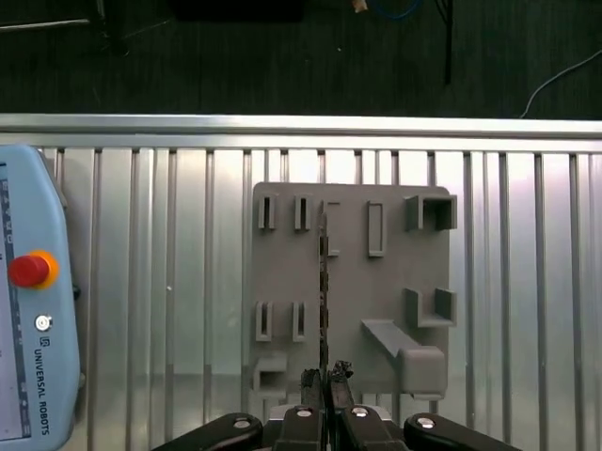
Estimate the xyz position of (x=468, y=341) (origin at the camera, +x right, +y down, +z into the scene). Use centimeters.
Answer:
(18.1, 11.9, 39.5)

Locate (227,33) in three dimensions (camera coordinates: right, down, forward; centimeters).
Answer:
(-24.2, -65.8, 123.4)

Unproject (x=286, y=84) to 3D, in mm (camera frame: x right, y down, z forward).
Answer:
(-44, -486, 1231)

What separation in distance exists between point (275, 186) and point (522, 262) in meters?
0.279

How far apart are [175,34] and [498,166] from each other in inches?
46.88

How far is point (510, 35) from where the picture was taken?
1.289 metres

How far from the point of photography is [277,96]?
4.028 ft

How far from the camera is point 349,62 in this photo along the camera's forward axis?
1244 mm

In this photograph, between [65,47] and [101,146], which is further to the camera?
[65,47]

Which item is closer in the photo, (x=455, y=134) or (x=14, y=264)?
(x=14, y=264)

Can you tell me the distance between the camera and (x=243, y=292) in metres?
0.390

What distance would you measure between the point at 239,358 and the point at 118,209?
0.201 m

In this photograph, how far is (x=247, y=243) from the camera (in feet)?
1.287

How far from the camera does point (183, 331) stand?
0.388m

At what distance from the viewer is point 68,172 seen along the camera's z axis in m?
0.390

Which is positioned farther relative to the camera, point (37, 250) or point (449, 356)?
point (449, 356)

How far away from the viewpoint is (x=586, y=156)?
0.406 m

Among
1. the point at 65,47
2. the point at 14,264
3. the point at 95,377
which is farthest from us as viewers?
the point at 65,47

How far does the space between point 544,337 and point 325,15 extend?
121.3cm

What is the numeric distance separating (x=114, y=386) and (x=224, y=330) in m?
0.128

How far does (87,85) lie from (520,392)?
4.602 ft

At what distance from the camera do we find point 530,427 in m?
0.393

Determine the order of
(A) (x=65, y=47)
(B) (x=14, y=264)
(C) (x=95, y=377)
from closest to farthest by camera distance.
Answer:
(B) (x=14, y=264) → (C) (x=95, y=377) → (A) (x=65, y=47)
